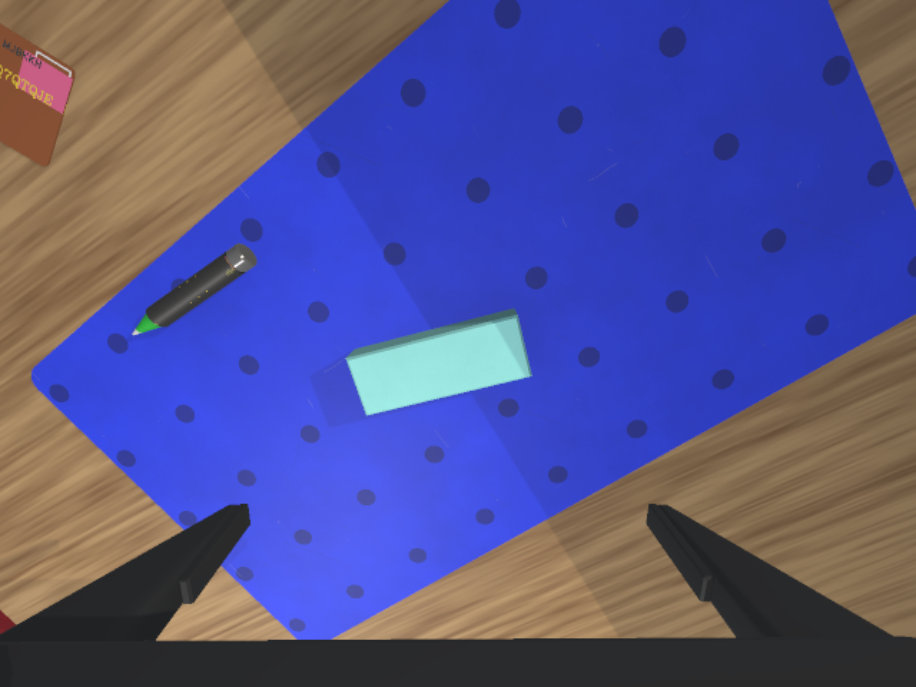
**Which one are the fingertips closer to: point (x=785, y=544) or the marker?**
marker

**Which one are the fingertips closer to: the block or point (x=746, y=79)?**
block

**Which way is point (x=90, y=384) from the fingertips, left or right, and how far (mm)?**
224 left

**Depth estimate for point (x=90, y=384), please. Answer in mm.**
251

